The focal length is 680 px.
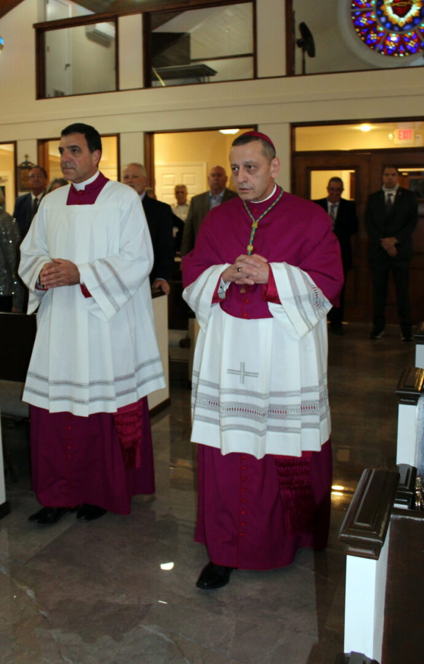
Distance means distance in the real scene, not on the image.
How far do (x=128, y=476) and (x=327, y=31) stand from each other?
752 cm

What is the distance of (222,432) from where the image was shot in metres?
2.59

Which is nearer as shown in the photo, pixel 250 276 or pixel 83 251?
pixel 250 276

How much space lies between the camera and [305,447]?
261cm

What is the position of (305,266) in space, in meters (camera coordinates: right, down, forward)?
(0.36, -0.25, 2.58)

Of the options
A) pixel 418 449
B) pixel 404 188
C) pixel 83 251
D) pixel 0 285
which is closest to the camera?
pixel 418 449

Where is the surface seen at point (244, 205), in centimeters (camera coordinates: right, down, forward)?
(13, -51, 270)

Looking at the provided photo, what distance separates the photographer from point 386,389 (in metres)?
5.71

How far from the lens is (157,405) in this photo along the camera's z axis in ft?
16.7

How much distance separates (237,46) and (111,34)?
206 centimetres

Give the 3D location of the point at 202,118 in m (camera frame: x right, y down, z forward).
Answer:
(-0.13, -2.96, 9.36)

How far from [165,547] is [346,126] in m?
8.05

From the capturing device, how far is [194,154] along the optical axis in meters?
12.6

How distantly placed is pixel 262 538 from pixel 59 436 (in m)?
1.14

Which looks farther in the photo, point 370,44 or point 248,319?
point 370,44

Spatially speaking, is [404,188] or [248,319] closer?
[248,319]

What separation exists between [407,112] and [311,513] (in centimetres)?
685

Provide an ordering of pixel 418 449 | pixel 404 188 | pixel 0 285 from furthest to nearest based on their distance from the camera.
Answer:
pixel 404 188
pixel 0 285
pixel 418 449

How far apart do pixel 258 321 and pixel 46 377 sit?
1178 millimetres

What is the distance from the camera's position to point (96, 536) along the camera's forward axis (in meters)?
3.11

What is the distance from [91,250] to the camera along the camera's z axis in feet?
10.3

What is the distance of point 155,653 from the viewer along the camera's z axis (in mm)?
2240

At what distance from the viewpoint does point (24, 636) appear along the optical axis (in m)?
2.33
